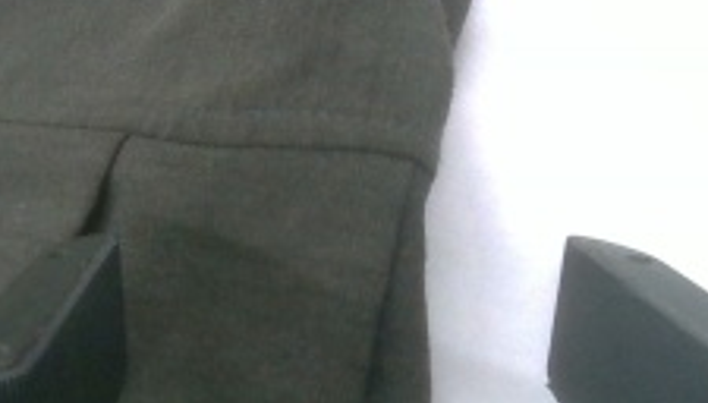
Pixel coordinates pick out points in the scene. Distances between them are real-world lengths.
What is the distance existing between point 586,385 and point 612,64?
10.2cm

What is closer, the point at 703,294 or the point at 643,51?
the point at 703,294

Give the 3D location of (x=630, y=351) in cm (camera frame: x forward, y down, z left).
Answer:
(8.7, 1.8, -3.4)

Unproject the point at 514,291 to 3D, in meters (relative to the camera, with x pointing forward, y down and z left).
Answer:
(0.156, 0.020, -0.035)

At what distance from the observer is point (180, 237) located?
0.135m

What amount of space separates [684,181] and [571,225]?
26mm

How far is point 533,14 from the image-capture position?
7.21 inches

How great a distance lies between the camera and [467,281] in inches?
6.22

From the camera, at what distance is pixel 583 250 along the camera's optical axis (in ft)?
0.322

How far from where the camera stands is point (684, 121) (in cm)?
16.6

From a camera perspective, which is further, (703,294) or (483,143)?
(483,143)

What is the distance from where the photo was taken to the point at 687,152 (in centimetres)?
16.2

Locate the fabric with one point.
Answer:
(130, 58)

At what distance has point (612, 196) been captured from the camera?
0.528 ft

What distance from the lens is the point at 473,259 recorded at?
0.524ft

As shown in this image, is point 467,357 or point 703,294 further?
point 467,357

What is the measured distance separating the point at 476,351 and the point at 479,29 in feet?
0.274

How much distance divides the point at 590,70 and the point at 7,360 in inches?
5.91
